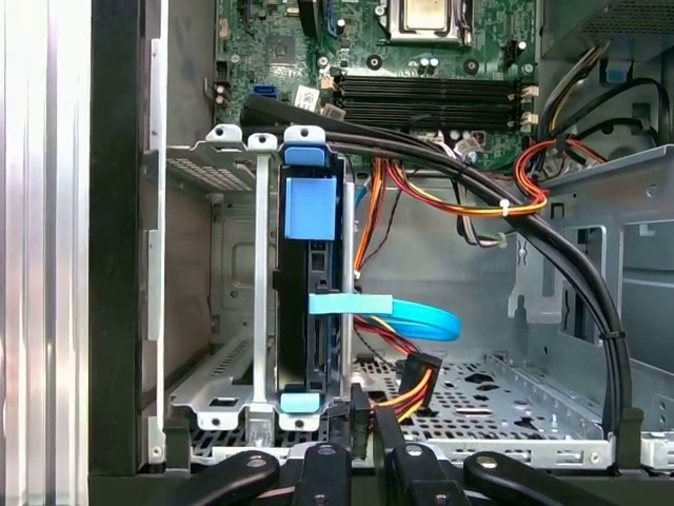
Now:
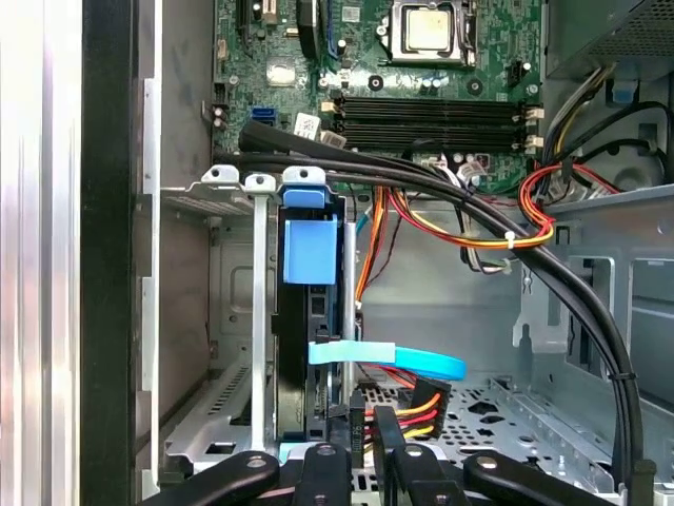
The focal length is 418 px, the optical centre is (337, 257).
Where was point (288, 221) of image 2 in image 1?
[289, 179]
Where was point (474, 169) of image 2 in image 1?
[470, 145]
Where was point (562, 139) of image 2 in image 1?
[557, 117]
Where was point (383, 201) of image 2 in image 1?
[382, 173]
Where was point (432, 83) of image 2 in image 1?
[429, 62]
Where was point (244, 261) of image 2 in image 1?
[246, 237]
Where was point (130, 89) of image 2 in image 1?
[137, 47]
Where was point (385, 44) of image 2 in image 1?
[384, 24]
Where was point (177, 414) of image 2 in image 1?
[180, 379]
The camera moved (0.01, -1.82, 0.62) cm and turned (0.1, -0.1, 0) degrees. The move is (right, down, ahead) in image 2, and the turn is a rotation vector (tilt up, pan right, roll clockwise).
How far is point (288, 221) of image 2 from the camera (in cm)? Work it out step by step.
In image 1: (289, 179)
Lens distortion: small
With the camera's turn undone = (289, 179) rotated by (-0.1, 0.1, 0) degrees = (290, 180)
Shift in y = 180 − 221 = -41 px
Pixels from centre = 180 − 257 = -77 px
Depth = (focal length × move down − pixels from centre × move ahead) ÷ shift = (418 × (-1.82) − (-77) × 0.62) ÷ (-41) = (-760.76 − (-47.74)) ÷ (-41) = -713.02 ÷ (-41) = 17.4 cm
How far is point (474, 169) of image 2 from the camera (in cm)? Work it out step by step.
In image 1: (470, 145)
Lens distortion: small
With the camera's turn undone = (470, 145) rotated by (-0.1, 0.1, 0) degrees = (471, 146)
Shift in y = 146 − 169 = -23 px
Pixels from centre = 146 − 257 = -111 px
Depth = (focal length × move down − pixels from centre × move ahead) ÷ shift = (418 × (-1.82) − (-111) × 0.62) ÷ (-23) = (-760.76 − (-68.82)) ÷ (-23) = -691.94 ÷ (-23) = 30.1 cm
